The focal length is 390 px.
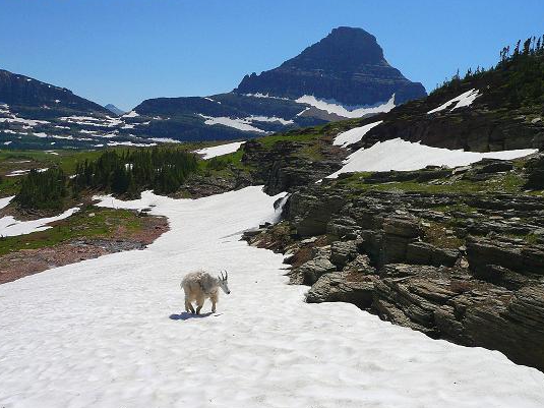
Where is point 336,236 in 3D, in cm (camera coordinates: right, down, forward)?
(462, 236, 2820)

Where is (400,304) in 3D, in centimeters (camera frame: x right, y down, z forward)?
(486, 383, 1484)

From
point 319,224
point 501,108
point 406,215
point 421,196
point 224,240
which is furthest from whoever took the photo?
point 501,108

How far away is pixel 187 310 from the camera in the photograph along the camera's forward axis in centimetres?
1870

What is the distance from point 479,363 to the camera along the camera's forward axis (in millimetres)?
9968

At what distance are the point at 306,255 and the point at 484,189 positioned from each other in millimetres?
13057

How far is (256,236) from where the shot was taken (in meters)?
45.6

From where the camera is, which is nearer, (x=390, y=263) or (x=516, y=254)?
(x=516, y=254)

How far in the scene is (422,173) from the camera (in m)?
37.6

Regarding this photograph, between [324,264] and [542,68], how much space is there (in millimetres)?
71448

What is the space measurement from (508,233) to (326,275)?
850 centimetres

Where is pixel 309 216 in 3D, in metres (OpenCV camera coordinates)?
(3.49, 1.14, 36.30)

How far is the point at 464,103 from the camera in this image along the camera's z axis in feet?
260

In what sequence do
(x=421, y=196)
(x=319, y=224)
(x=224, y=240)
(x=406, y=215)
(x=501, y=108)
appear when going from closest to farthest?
(x=406, y=215) → (x=421, y=196) → (x=319, y=224) → (x=224, y=240) → (x=501, y=108)

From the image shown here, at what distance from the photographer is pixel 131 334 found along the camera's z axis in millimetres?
15604

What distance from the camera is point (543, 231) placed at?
15159mm

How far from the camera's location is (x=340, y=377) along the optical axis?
9.95 m

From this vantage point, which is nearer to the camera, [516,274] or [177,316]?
[516,274]

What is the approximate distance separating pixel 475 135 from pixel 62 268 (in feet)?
185

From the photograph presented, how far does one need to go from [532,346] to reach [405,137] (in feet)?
241

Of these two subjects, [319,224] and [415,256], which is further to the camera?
[319,224]

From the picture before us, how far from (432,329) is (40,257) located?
51240 mm

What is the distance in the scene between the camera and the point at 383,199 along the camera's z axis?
28.8 m
